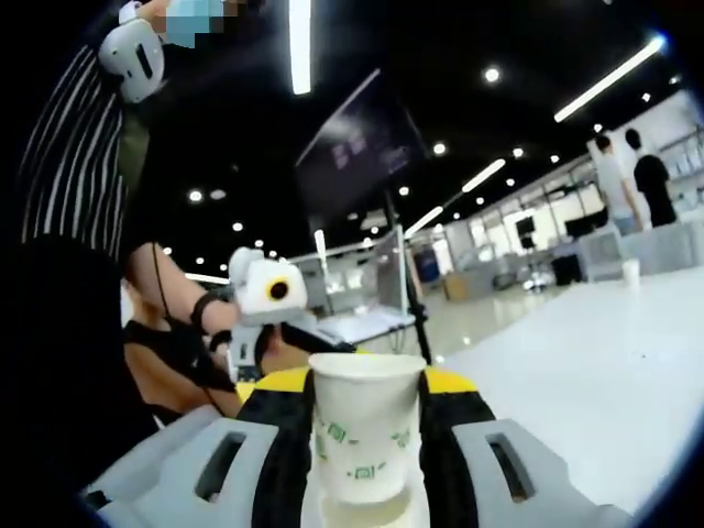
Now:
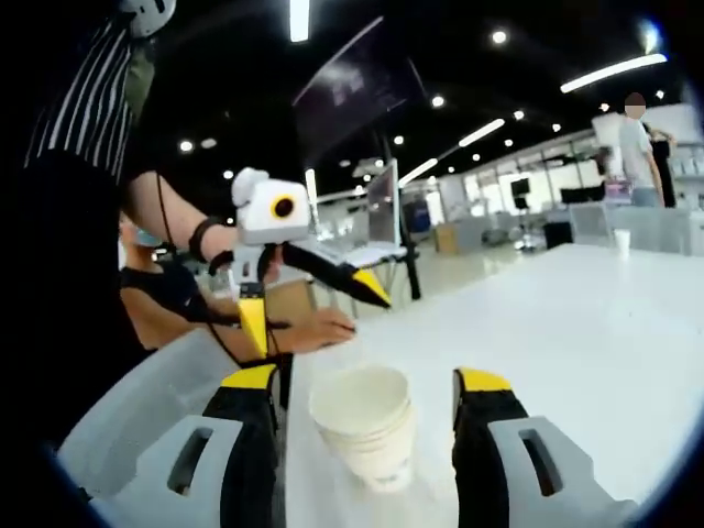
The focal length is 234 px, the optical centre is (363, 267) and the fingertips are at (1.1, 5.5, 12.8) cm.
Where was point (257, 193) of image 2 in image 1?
[253, 274]
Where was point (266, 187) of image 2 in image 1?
[261, 268]
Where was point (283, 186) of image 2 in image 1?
[278, 267]
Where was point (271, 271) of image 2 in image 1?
[270, 347]
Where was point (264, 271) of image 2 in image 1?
[263, 349]
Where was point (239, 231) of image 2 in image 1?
[237, 310]
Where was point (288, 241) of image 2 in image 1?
[286, 321]
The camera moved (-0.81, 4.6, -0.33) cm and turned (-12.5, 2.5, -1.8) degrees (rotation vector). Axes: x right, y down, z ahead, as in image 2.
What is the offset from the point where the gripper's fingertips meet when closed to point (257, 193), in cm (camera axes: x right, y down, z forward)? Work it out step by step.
Match in image 1: (253, 274)
Lens distortion: too large to triangulate
Estimated depth ≈ 21.6 cm
Right of the camera ≈ -11.0 cm
Down from the camera ≈ -7.8 cm
From the fingertips = (right, down, depth) - fingertips = (-11.0, -7.8, 21.6) - (1.1, 5.5, 12.8) = (-12.1, -13.3, 8.8) cm
Would the fingertips close on that exact spot? no
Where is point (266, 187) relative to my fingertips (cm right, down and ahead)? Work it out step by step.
Match in image 1: (261, 268)
Lens distortion: too large to triangulate
Estimated depth ≈ 22.1 cm
Right of the camera ≈ -10.2 cm
Down from the camera ≈ -8.5 cm
From the fingertips = (right, down, depth) - fingertips = (-10.2, -8.5, 22.1) - (1.1, 5.5, 12.8) = (-11.3, -14.0, 9.3) cm
Would the fingertips close on that exact spot? no
